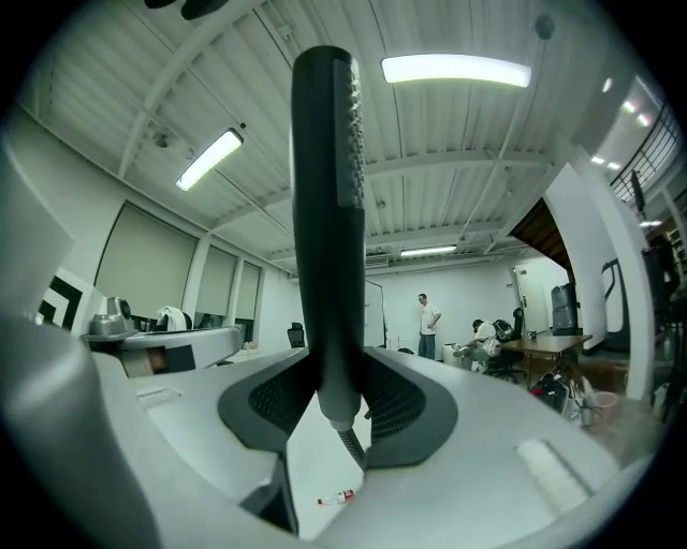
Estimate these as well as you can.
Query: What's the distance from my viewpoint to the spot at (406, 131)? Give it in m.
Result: 1.26m
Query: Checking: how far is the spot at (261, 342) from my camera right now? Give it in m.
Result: 3.59m
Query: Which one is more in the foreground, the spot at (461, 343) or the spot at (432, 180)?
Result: the spot at (432, 180)
